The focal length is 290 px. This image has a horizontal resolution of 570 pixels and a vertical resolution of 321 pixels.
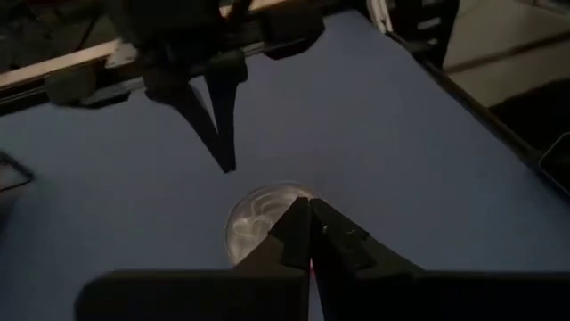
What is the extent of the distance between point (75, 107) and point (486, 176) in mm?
340

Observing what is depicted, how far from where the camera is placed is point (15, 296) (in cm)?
26.4

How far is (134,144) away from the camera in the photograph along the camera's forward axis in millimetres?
378

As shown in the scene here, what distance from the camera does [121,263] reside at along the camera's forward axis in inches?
10.50

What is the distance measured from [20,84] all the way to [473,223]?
739 millimetres

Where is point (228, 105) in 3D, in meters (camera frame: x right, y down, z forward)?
(-0.043, -0.042, 0.210)

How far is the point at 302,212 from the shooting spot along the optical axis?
0.091 metres

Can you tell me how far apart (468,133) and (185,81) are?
27.5 cm

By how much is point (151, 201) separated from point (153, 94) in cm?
15.6

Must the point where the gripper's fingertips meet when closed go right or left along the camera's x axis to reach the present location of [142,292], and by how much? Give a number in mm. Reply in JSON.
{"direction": "left", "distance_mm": 28}

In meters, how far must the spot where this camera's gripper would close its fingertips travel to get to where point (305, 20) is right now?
0.143

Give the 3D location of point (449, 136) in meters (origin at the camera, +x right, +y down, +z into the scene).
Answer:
(0.167, -0.027, 0.295)

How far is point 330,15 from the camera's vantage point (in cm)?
51.5

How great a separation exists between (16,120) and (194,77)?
476 mm

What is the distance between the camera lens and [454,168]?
0.270 meters

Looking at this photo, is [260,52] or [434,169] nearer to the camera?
[260,52]

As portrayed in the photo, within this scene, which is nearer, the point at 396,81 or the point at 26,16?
the point at 396,81

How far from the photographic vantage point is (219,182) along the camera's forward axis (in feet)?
1.015

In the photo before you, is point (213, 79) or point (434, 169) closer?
point (213, 79)

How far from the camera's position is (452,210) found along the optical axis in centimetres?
24.4

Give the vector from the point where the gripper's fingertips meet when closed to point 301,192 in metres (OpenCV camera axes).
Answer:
(0.002, 0.006, 0.139)

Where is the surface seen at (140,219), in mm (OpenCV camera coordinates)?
(-151, 58, 296)

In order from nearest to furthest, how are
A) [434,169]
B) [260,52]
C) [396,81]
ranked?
[260,52], [434,169], [396,81]

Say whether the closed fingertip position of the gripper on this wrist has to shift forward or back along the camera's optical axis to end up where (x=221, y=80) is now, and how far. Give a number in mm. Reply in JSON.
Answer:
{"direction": "forward", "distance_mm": 88}

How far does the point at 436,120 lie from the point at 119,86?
0.302 meters

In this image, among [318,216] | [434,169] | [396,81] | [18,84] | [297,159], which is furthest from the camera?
[18,84]

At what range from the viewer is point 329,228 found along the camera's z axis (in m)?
0.079
